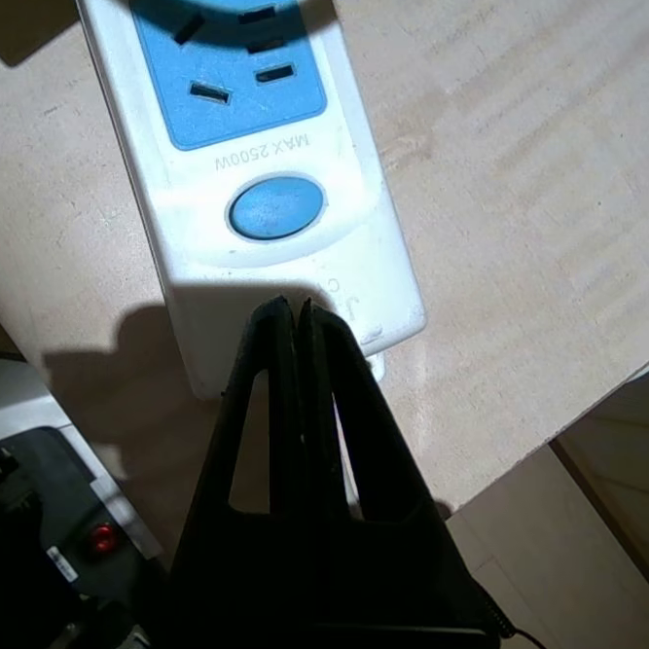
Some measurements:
Input: Compared with 0.03 m, is the round blue button @ [277, 205] wider?
Output: no
Input: Considering the location of the power strip @ [234, 101], what displacement along the camera's left/right, up/down and forward/back would the plug @ [225, 45] need to reach it? Use m.
Output: 0.002 m to the right / 0.012 m down / 0.001 m back
Input: Which direction in the image, down or up, should the power strip @ [234, 101] be moved toward the round blue button @ [277, 205]?
Output: down
